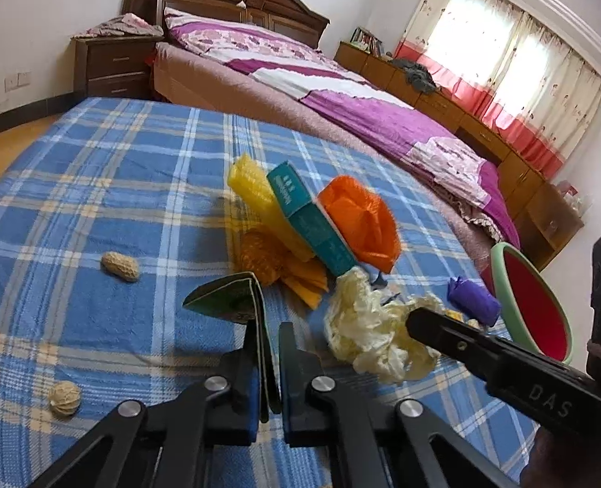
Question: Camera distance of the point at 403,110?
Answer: 161.6 cm

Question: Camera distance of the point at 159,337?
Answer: 13.5 cm

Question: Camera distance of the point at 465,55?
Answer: 233.1 cm

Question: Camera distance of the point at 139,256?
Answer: 16.4 cm

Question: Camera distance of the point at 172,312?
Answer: 14.8 cm

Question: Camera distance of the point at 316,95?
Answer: 95.3 cm

